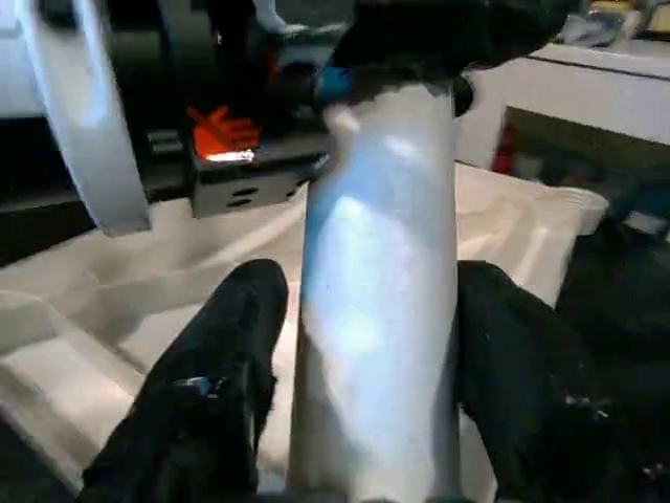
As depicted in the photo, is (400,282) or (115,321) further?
(115,321)

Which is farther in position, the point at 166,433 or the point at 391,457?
the point at 391,457

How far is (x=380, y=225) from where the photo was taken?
3.69 inches

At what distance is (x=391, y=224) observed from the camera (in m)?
0.09

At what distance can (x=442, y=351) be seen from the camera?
0.287ft

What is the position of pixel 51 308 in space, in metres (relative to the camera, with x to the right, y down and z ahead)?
(-0.217, 0.046, 0.320)

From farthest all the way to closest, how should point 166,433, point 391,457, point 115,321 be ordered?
1. point 115,321
2. point 391,457
3. point 166,433

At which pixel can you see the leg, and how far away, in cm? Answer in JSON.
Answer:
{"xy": [377, 303], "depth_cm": 8.8}

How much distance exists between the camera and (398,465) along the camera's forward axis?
0.08 metres

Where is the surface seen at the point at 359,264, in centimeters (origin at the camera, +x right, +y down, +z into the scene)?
(0.6, 0.3, 9.2)

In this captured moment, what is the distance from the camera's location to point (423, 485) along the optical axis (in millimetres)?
80

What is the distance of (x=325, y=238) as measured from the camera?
0.10 m

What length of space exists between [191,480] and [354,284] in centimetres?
4.8

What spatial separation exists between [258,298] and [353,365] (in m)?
0.02

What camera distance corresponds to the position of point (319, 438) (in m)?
0.08

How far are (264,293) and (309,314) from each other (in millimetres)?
13

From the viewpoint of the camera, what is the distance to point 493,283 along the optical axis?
0.292ft
